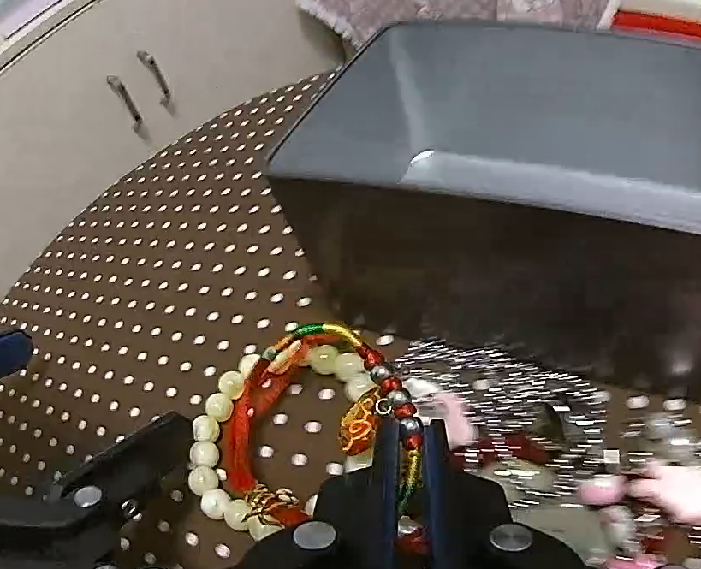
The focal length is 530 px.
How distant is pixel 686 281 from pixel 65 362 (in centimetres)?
23.6

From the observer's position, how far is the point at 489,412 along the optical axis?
0.474 ft

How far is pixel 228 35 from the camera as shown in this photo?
86.2 cm

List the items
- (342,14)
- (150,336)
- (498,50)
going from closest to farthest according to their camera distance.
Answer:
(498,50)
(150,336)
(342,14)

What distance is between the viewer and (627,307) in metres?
0.118

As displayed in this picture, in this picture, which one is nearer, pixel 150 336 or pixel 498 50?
pixel 498 50

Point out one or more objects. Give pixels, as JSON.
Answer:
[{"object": "red braided cord bracelet", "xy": [272, 423]}]

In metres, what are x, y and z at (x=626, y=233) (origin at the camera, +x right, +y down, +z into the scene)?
(0.058, -0.011, 0.100)

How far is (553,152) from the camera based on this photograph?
0.657ft

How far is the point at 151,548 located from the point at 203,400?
5.6cm

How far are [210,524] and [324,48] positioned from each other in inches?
43.56

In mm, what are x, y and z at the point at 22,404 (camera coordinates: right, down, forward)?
(-152, 52, 205)

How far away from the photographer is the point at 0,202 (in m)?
0.604

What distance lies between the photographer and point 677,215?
0.173 m

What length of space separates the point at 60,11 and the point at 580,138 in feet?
2.404

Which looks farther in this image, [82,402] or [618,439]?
[82,402]

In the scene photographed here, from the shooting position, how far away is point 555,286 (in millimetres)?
125

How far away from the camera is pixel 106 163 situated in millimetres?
740
